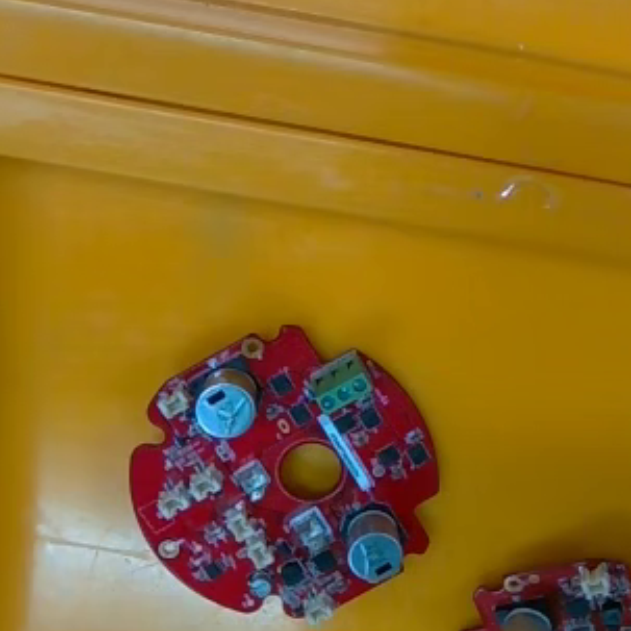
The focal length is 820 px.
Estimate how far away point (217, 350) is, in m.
0.244
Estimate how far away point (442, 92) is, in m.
0.156
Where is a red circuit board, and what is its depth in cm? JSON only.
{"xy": [198, 509], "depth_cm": 24.7}
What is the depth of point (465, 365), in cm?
24.4
